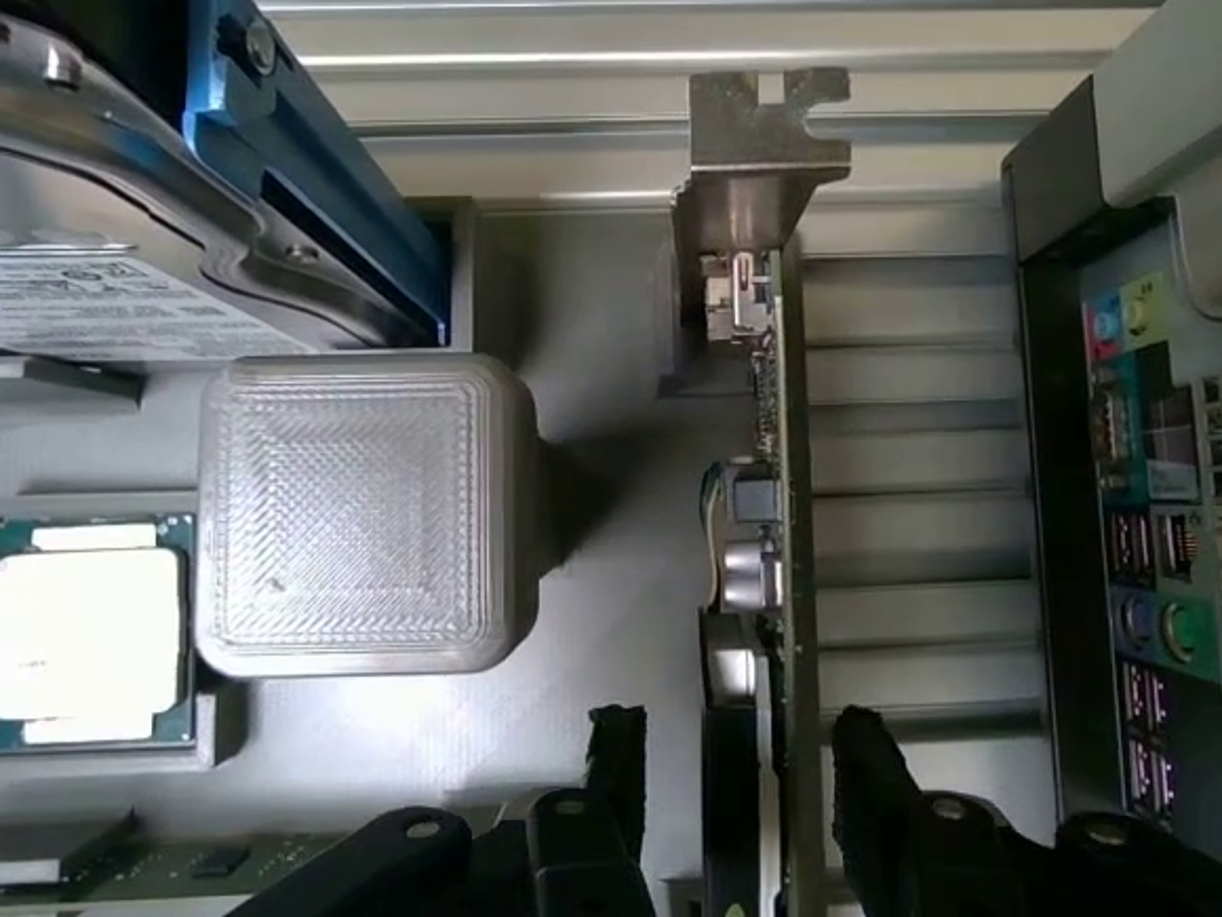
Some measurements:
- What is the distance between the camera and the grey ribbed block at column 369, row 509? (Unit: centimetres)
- 7.1 cm
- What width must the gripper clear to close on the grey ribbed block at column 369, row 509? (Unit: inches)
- 1.2 in
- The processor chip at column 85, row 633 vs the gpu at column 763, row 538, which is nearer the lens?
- the gpu
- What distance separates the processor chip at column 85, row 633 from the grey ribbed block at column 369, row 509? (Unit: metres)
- 0.167 m
